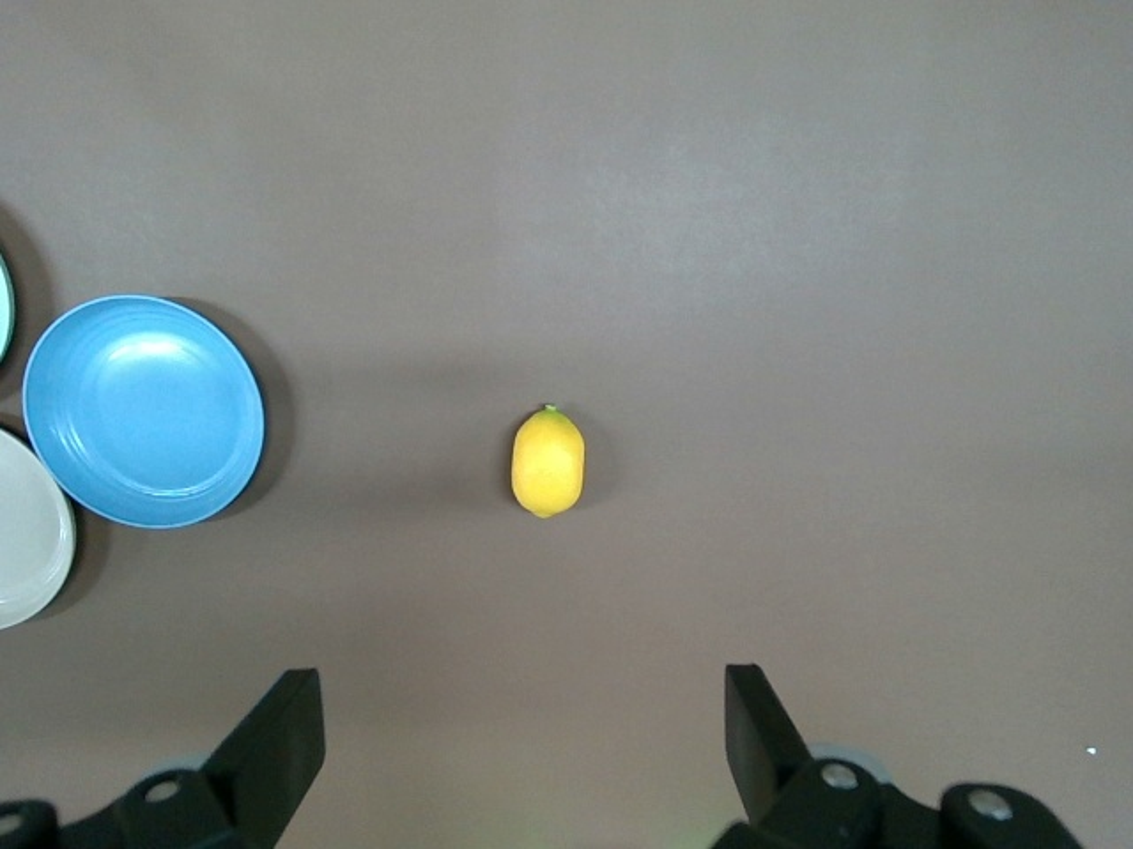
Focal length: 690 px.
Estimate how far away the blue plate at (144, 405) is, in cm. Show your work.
Physical size ≈ 19.5 cm
Edge pixels: (25, 412), (262, 412)
Size in pixels = 262 − 25 = 237 px
Depth = focal length × physical size ÷ size in pixels = 690 × 19.5 ÷ 237 = 56.8 cm
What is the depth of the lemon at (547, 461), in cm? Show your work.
Physical size ≈ 9.2 cm
Edge pixels: (547, 405), (547, 517)
Size in pixels = 517 − 405 = 112 px
Depth = focal length × physical size ÷ size in pixels = 690 × 9.2 ÷ 112 = 56.7 cm
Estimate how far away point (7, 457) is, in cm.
58.9
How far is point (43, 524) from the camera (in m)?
0.605
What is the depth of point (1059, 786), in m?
0.681
